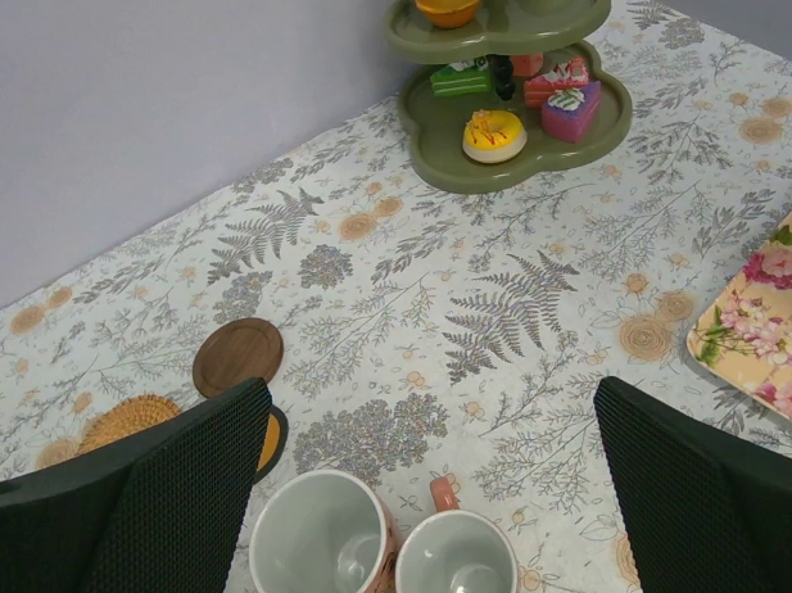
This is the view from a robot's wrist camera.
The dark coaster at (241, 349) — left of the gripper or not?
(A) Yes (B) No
(A) Yes
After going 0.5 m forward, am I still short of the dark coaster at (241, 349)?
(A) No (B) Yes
(A) No
